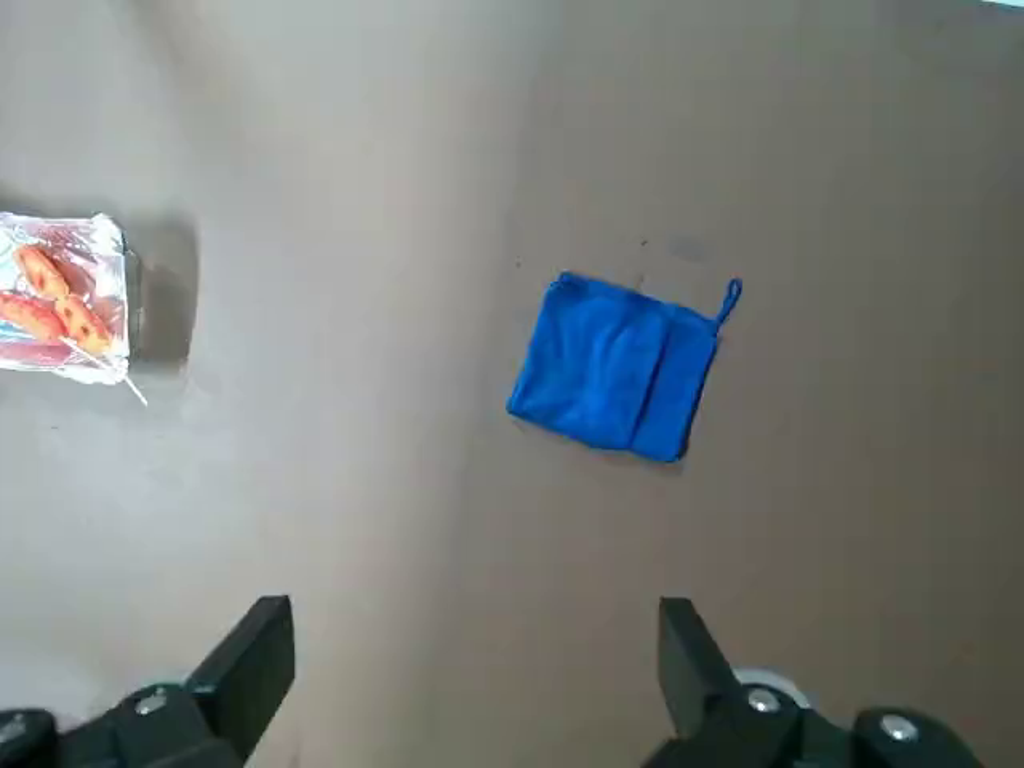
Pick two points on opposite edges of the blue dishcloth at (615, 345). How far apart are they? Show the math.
Physical size ≈ 16.9 cm
Edge pixels: (539, 318), (705, 377)
Size in pixels = √((705 - 539)² + (377 - 318)²) = 176 px
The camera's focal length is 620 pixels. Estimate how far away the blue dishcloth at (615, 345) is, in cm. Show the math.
Depth = focal length · physical size / size in pixels = 620 · 16.9 / 176 = 59.5 cm
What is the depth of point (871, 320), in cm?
58.9
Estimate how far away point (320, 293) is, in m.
0.607
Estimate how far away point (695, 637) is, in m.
0.120
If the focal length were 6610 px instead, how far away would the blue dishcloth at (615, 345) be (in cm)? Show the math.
Depth = focal length · physical size / size in pixels = 6610 · 16.9 / 176 = 634.7 cm
